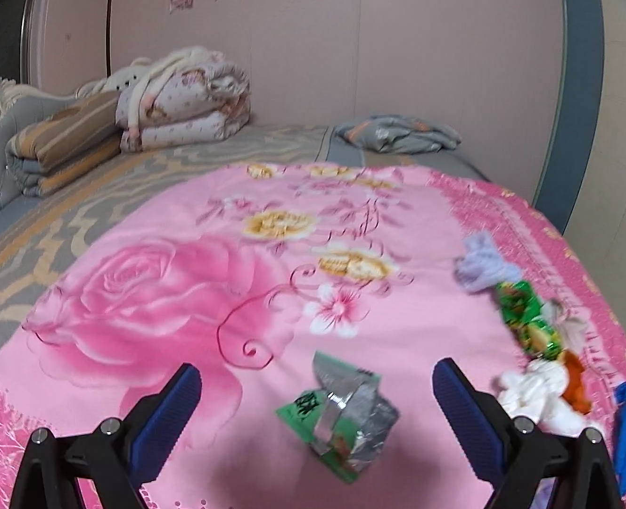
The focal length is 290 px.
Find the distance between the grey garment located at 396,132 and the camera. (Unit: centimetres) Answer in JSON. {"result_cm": 100.4}
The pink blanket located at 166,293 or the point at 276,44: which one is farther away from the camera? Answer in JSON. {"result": "point at 276,44"}
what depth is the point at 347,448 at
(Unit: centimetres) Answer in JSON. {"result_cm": 14.7}
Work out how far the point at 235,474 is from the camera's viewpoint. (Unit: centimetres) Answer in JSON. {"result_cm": 14.6}
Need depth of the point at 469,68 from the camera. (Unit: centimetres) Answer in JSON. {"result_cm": 116.0}
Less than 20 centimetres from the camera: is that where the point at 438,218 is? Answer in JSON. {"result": false}
